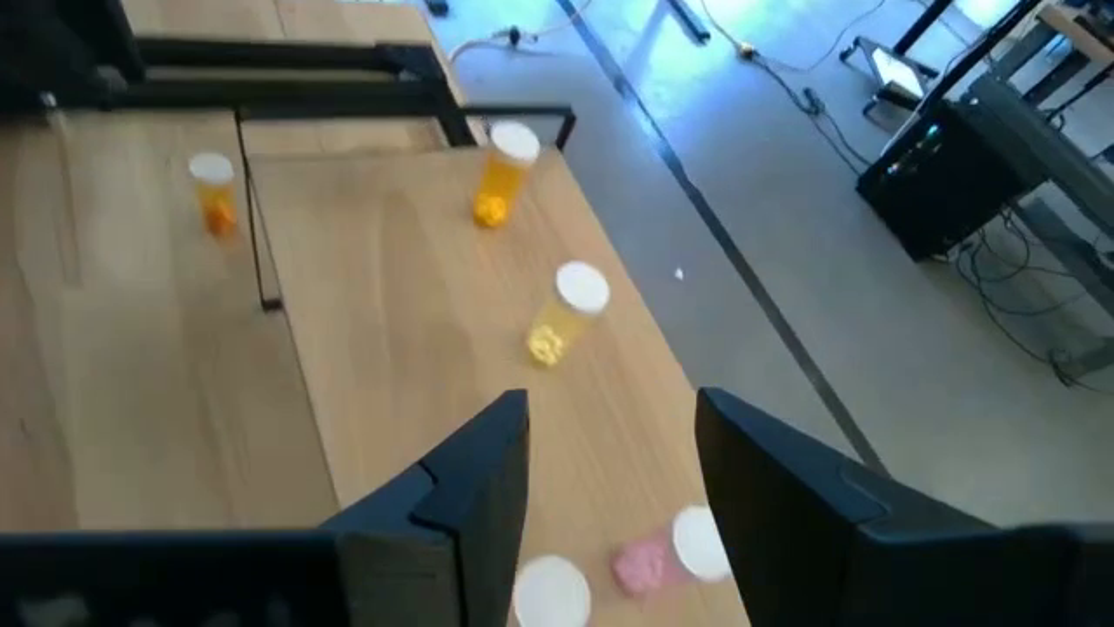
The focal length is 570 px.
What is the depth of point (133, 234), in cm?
41.3
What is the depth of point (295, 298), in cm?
27.1
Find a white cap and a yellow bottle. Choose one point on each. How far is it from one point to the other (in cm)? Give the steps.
White cap: pixel (582, 284), depth ≈ 25.9 cm
Yellow bottle: pixel (516, 147), depth ≈ 29.8 cm
Difference in the image plane ≈ 8.2 cm
Depth difference = 29.8 - 25.9 = 3.9 cm
Straight-line distance = sqrt(difference in the image plane^2 + depth difference^2) = sqrt(8.2^2 + 3.9^2) = 9.1 cm
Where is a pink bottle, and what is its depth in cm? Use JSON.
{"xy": [679, 556], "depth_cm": 20.4}
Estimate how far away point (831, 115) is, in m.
2.81
